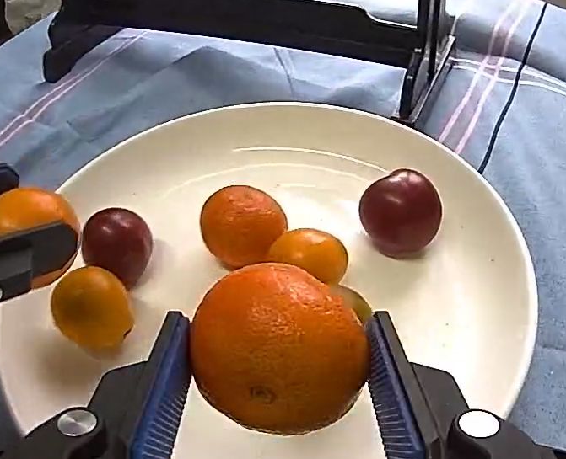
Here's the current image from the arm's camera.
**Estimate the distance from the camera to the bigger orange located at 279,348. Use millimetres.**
107 mm

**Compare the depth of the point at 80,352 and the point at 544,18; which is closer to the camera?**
The point at 80,352

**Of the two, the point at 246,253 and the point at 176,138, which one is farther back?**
The point at 176,138

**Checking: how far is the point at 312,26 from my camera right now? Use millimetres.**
374 mm

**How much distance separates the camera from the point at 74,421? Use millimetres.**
78 mm

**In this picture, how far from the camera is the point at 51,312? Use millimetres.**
226 mm

